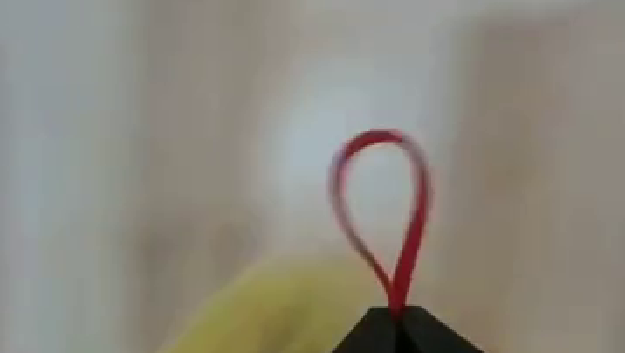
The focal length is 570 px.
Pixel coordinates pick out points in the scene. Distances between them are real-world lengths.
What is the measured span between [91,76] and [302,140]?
121 millimetres

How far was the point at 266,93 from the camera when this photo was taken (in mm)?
277

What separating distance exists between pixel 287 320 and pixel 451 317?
0.081m

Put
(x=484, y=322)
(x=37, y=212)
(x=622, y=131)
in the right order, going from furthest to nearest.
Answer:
(x=37, y=212) > (x=484, y=322) > (x=622, y=131)

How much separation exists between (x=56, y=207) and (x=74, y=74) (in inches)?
2.86

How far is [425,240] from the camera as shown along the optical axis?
0.255m

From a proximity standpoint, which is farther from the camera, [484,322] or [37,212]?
[37,212]

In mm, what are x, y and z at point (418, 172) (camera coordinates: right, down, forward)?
(48, -2, 255)

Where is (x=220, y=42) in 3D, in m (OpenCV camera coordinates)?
(-0.043, -0.063, 0.283)

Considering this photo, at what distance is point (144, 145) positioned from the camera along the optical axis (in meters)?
0.301

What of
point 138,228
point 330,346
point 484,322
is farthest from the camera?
point 138,228

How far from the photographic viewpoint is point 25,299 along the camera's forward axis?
13.09 inches

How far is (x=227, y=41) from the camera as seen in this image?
0.925ft

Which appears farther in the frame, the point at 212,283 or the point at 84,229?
the point at 84,229

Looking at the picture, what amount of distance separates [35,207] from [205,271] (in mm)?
109

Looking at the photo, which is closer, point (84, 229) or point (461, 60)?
point (461, 60)

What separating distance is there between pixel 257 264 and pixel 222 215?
3.0 centimetres

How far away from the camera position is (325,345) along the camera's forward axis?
0.896 ft

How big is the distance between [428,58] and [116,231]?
0.608 feet

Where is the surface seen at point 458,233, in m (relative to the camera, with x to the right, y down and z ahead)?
(0.066, 0.026, 0.250)

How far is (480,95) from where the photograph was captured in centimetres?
24.4

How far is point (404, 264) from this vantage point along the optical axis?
0.848 ft

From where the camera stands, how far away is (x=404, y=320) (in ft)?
0.324
